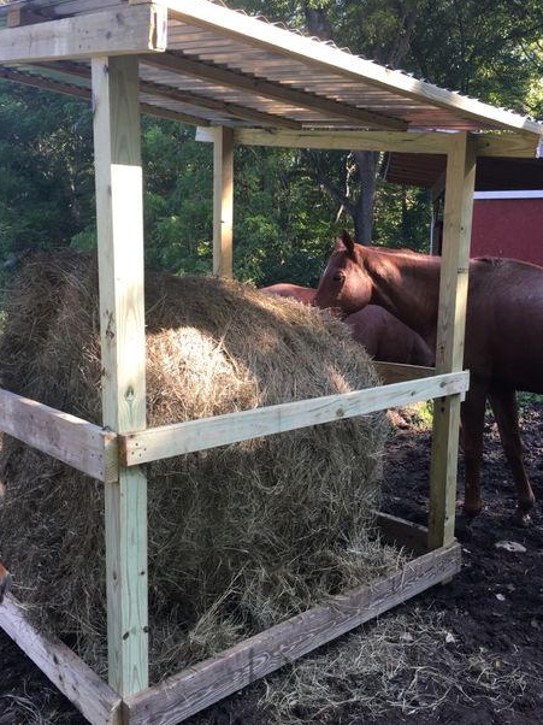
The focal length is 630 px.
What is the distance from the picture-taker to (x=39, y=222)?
793 inches

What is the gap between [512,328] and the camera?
462 centimetres

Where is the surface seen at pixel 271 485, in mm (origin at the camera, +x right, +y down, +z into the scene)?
(0, 586, 3006)

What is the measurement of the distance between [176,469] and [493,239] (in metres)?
8.85

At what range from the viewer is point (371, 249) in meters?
4.53

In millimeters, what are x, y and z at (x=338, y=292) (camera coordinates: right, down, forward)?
(464, -485, 4374)

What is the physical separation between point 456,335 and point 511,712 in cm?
191

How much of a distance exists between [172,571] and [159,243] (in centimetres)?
1316

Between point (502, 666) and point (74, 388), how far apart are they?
2.41m

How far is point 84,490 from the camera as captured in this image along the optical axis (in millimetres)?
2690

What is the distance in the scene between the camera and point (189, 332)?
2.88 m

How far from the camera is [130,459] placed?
2172mm

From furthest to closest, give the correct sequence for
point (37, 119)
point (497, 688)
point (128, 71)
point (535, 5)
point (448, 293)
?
1. point (37, 119)
2. point (535, 5)
3. point (448, 293)
4. point (497, 688)
5. point (128, 71)

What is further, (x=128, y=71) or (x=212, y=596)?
(x=212, y=596)

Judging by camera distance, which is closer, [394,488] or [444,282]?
[444,282]

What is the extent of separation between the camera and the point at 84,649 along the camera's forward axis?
2.69 metres

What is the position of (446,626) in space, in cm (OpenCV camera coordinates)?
(93, 141, 338)

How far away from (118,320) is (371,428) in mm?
1888

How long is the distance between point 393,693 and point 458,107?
2737 mm

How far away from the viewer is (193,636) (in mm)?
2712

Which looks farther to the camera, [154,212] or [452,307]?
[154,212]

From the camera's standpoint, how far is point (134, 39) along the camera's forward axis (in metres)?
1.87

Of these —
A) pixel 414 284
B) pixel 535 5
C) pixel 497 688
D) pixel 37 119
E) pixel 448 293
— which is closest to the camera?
pixel 497 688
